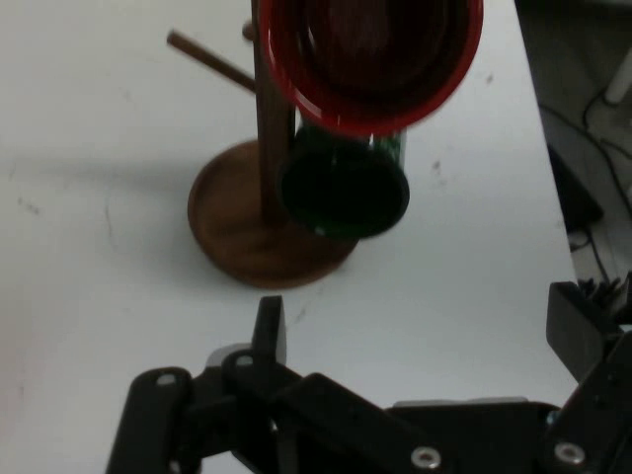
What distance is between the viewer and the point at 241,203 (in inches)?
19.20

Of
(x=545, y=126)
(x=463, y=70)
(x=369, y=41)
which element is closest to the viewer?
(x=463, y=70)

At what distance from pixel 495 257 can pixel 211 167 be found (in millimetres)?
247

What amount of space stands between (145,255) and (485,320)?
0.27m

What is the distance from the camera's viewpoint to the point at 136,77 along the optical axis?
22.75 inches

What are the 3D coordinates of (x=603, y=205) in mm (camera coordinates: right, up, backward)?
(604, 64, -1270)

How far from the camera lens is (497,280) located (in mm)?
480

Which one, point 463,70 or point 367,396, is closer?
point 463,70

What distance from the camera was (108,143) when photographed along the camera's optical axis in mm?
529

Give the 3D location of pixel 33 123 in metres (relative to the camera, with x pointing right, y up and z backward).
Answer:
(-0.251, 0.100, -0.533)

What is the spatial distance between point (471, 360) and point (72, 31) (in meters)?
0.50

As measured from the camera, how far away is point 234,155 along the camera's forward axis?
20.27 inches

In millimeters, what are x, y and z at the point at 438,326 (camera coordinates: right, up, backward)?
(92, -68, -452)

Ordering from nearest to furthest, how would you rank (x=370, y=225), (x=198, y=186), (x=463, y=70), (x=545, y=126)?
(x=463, y=70) → (x=370, y=225) → (x=198, y=186) → (x=545, y=126)

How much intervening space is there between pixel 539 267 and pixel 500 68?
24.1 centimetres

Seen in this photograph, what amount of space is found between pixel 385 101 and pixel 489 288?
207 mm

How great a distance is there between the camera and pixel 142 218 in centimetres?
48.7

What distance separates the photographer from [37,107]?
0.55 metres

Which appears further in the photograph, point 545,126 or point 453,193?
point 545,126

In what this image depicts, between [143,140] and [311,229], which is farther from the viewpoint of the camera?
[143,140]

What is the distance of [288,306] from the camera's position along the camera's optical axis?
1.475 feet

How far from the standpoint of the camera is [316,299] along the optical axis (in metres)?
0.46

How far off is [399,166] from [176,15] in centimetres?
38.2
